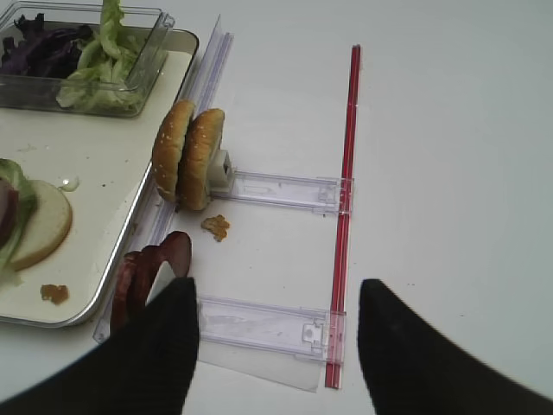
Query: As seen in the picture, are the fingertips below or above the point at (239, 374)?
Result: The fingertips appear above the point at (239, 374) in the picture.
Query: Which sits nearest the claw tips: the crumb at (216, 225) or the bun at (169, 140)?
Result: I'd say the bun.
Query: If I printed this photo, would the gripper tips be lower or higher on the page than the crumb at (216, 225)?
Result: In the photo, the gripper tips appear lower than the crumb at (216, 225).
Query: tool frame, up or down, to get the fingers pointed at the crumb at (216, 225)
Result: The gripper should go down.
